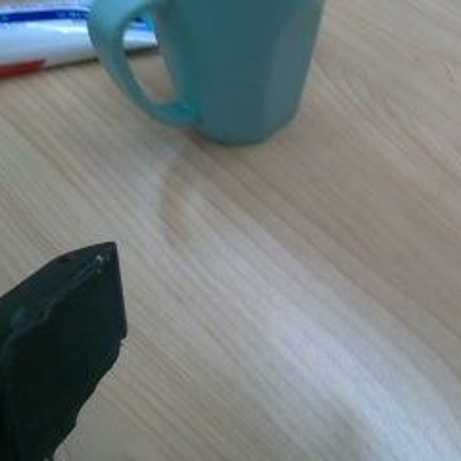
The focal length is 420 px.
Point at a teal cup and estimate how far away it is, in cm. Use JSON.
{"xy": [237, 43], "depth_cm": 17.5}
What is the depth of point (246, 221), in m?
0.214
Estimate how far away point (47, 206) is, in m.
0.210
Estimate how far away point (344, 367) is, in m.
0.181
